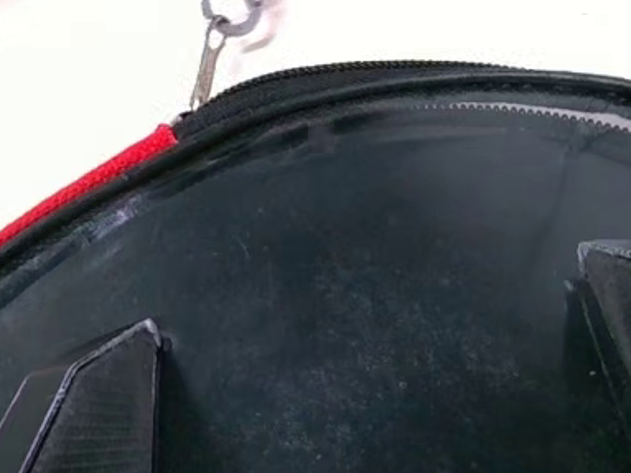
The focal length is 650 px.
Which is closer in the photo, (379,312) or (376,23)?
(379,312)

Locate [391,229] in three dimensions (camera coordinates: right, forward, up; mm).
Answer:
(13, 111, 1)

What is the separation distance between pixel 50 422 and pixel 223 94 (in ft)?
0.25

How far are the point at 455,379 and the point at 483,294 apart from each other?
15mm

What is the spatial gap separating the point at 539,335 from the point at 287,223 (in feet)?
0.15

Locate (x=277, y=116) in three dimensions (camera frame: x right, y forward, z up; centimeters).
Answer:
(-0.7, 12.1, 2.2)

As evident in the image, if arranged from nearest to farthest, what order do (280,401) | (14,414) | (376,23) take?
1. (14,414)
2. (280,401)
3. (376,23)

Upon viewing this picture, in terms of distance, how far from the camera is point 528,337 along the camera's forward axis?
0.10 m

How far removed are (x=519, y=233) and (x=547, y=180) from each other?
0.46 inches

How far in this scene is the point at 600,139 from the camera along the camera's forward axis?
4.53 inches

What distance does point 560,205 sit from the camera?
11.0 centimetres

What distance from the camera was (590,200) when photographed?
0.359 feet

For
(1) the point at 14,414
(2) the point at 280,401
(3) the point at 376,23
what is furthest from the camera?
(3) the point at 376,23

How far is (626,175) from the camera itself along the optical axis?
0.11 meters

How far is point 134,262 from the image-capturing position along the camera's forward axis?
113 millimetres

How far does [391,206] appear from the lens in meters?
0.11

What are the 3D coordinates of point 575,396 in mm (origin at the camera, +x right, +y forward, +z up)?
(38, 94, -23)

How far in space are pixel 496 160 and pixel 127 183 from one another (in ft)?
0.22

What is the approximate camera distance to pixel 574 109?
118 mm

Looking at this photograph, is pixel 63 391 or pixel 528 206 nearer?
pixel 63 391

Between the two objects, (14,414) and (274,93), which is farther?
(274,93)

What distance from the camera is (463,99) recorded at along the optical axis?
12.0 centimetres
